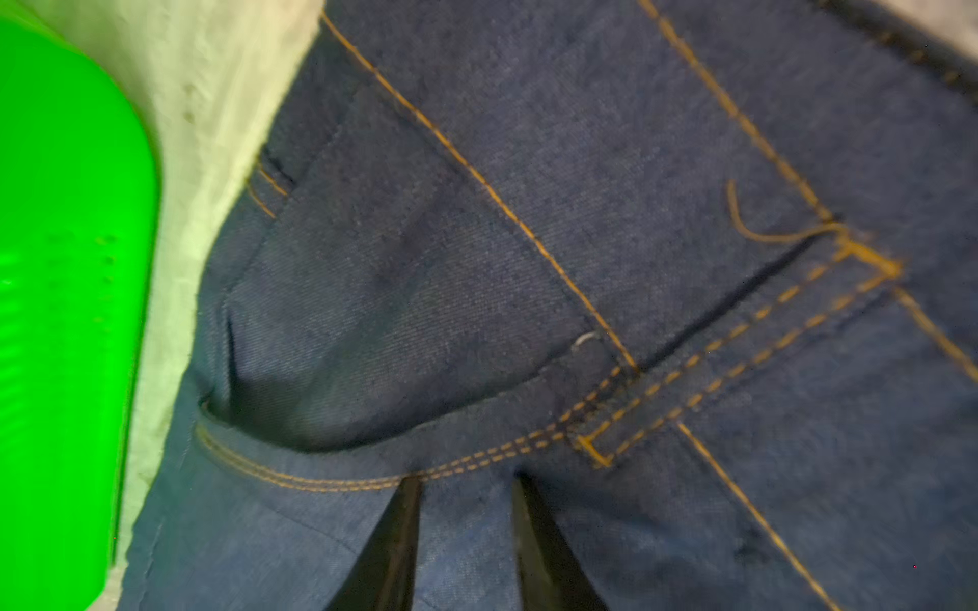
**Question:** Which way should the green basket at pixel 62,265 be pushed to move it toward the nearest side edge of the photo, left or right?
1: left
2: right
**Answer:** 1

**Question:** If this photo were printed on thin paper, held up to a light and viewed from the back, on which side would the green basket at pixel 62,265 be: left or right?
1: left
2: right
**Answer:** 2

